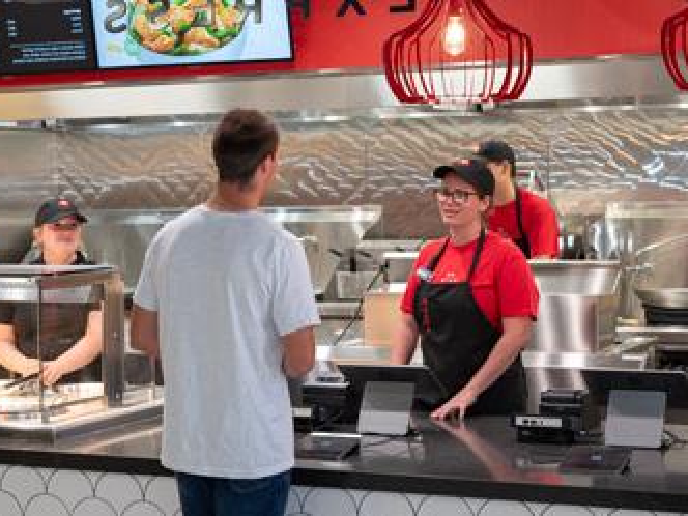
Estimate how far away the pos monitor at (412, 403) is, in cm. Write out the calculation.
Opposite edges: (346, 399), (442, 399)
True span: about 23.5 cm
Span in the image = 442 - 346 = 96 px
Focal length: about 1460 px
Distance = focal length * true span / span in the image = 1460 * 23.5 / 96 = 357.4 cm
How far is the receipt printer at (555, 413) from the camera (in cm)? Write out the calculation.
Opposite edges: (513, 418), (599, 418)
True span: about 20.5 cm
Span in the image = 599 - 513 = 86 px
Distance = focal length * true span / span in the image = 1460 * 20.5 / 86 = 348.0 cm
